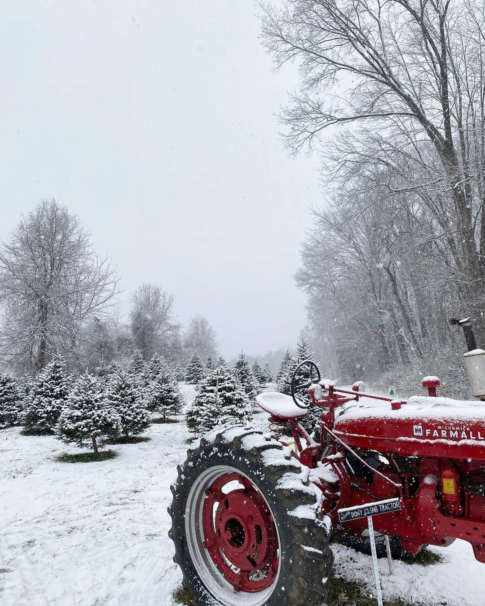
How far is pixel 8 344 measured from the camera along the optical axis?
18.4m

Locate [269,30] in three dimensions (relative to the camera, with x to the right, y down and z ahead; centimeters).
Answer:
(86, -861, 1216)

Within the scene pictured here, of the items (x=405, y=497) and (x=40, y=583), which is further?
(x=40, y=583)

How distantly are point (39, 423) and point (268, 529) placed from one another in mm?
12090

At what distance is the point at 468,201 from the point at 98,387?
1153 cm

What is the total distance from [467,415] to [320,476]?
1192mm

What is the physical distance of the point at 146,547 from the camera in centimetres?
386

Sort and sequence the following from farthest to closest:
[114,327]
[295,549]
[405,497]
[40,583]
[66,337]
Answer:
1. [114,327]
2. [66,337]
3. [40,583]
4. [405,497]
5. [295,549]

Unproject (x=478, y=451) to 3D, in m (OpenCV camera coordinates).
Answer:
(1.33, 0.84, 2.17)

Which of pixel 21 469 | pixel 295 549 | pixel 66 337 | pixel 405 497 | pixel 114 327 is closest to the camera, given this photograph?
pixel 295 549

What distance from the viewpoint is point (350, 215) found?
59.5 ft

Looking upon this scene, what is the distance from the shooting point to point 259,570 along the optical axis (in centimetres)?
267

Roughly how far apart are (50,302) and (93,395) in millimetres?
11750

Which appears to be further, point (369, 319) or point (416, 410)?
point (369, 319)

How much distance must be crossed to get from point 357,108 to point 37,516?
44.4ft

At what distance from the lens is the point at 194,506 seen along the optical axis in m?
2.91

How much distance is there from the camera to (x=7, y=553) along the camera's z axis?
3.88 meters

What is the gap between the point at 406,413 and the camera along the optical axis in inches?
100

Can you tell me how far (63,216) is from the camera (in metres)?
21.4

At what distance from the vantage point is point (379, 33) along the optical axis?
1157 centimetres

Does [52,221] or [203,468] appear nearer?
[203,468]

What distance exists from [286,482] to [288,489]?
0.15 feet

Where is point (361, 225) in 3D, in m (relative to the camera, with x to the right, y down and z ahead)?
(7.84, -5.10, 25.33)
